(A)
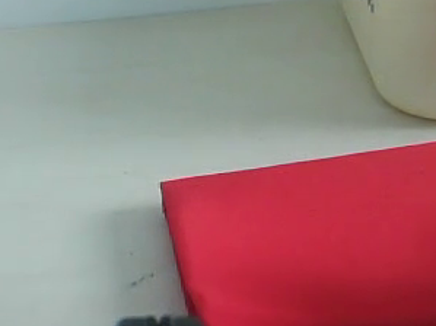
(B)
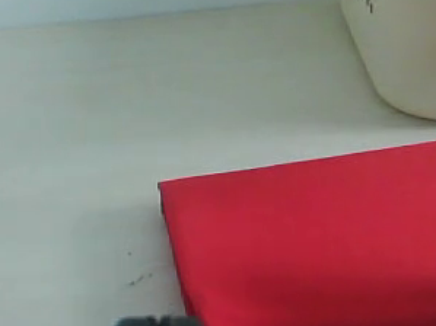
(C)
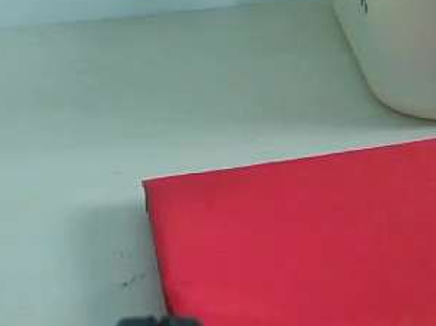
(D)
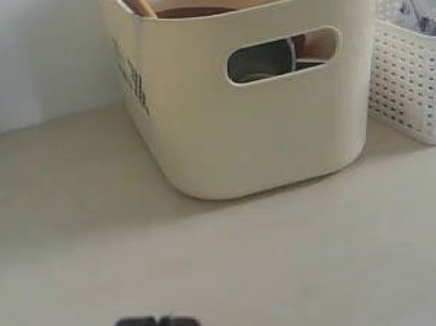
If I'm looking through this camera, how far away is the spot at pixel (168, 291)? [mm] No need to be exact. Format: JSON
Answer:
{"estimate_mm": 434}
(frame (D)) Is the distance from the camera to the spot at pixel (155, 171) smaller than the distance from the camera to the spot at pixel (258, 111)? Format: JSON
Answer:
{"estimate": false}
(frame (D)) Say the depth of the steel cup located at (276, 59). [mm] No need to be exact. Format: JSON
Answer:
{"estimate_mm": 506}
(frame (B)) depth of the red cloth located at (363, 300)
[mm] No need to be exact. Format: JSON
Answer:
{"estimate_mm": 345}
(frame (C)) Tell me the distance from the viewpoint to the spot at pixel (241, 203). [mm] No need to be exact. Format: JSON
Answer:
{"estimate_mm": 398}
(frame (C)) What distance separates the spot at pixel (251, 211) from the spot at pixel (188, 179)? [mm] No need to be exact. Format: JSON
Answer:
{"estimate_mm": 44}
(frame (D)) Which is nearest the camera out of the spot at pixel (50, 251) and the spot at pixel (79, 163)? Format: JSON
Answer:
{"estimate": "spot at pixel (50, 251)"}
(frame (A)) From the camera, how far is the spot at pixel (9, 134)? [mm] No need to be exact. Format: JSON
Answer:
{"estimate_mm": 503}
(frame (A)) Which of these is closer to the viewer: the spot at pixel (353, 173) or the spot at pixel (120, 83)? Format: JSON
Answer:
{"estimate": "spot at pixel (353, 173)"}
